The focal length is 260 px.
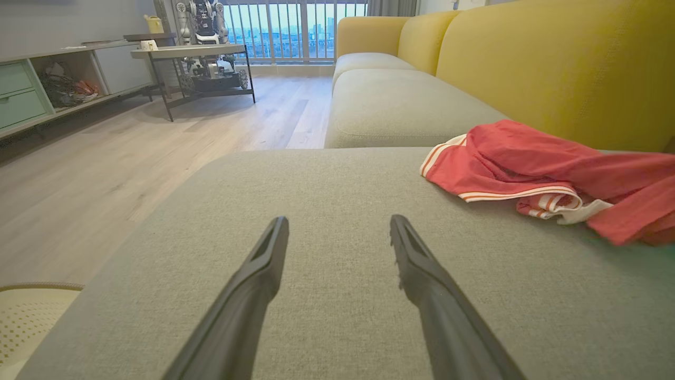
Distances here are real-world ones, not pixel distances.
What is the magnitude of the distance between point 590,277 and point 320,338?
0.249 meters

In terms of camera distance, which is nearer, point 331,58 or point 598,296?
point 598,296

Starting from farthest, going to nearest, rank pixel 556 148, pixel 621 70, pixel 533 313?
pixel 621 70 → pixel 556 148 → pixel 533 313

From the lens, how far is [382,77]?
1.187m

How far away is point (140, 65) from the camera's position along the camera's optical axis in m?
2.172

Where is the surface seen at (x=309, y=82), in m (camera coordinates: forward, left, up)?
(3.105, 0.353, 1.437)

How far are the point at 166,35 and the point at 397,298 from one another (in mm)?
3229

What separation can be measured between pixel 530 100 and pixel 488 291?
0.766m

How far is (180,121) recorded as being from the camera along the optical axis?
185.5 centimetres

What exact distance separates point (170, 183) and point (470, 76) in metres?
1.387

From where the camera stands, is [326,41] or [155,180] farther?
[326,41]

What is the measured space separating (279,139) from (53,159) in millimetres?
1244

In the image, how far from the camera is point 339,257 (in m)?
0.254

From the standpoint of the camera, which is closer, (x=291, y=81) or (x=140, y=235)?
(x=140, y=235)

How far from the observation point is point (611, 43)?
1.705ft

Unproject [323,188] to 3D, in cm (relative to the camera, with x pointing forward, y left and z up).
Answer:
(35.5, 2.1, 1.8)

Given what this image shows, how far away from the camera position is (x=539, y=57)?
27.71 inches

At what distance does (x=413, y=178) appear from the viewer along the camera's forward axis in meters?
0.371

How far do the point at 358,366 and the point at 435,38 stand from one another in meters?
1.835

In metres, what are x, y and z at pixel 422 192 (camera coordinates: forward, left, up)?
(0.338, -0.110, 0.011)

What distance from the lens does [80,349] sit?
0.636 feet

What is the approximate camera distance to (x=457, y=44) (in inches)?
48.87

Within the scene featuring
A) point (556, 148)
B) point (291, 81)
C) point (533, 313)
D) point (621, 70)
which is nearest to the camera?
point (533, 313)
